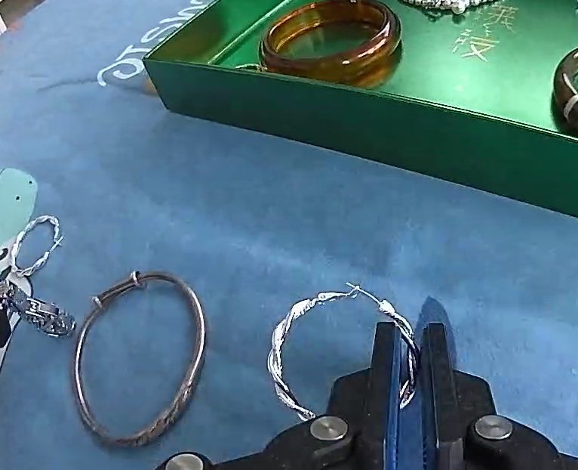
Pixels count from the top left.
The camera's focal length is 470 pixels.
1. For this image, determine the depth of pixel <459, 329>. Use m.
0.130
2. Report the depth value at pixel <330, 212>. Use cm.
17.1
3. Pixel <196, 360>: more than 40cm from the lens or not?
no
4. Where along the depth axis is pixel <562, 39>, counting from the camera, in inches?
7.7
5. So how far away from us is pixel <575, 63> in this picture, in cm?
16.7
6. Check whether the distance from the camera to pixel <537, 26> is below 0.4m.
yes
